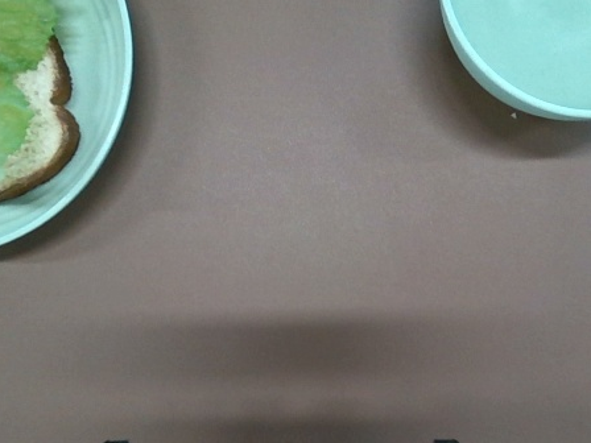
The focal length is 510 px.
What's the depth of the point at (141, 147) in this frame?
The point at (141, 147) sits about 28.2 centimetres away.

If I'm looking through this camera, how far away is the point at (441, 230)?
Around 27.0 centimetres.

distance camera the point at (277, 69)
I'd say 28.0 centimetres.

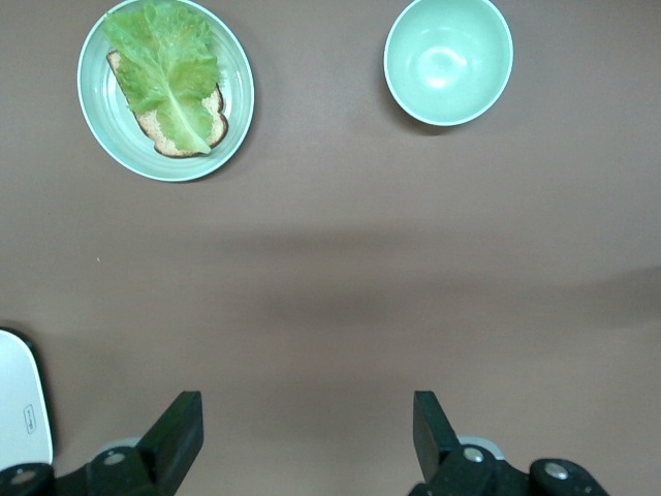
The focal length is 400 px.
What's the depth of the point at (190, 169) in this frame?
The point at (190, 169) sits about 47.9 centimetres away.

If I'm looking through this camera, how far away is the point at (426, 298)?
Around 53.0 centimetres.

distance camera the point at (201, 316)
I'd say 53.5 centimetres.

